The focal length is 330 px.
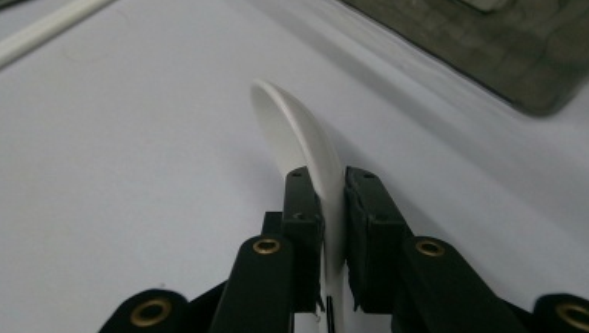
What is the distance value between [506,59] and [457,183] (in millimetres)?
50

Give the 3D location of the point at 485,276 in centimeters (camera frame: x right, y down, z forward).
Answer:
(6.5, 3.7, 11.2)

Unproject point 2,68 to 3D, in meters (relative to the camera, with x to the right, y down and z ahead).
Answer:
(-0.163, -0.055, 0.186)

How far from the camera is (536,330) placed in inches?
2.11

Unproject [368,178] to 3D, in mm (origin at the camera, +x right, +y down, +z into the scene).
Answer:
(20, 3, 91)

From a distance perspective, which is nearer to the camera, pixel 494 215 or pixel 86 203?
pixel 494 215

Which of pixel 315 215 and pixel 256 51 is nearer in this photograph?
pixel 315 215

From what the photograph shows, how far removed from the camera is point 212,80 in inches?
6.36

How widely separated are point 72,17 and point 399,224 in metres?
0.221

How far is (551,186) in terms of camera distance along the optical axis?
0.399ft

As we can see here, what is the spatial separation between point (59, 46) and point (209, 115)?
0.357 ft

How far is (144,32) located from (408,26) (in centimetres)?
13.7

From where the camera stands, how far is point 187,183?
140 millimetres

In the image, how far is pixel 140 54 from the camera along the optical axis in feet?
0.576

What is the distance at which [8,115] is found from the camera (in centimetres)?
17.0

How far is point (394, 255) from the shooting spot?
71mm

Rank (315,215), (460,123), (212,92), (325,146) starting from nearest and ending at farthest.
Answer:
(315,215), (325,146), (460,123), (212,92)

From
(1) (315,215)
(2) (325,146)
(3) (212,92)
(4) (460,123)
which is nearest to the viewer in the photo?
(1) (315,215)

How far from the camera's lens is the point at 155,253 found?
0.129 m

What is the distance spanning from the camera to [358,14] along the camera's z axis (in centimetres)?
16.7

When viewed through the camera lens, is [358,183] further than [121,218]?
No

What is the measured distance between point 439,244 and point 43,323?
0.464ft

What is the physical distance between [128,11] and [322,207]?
0.177m
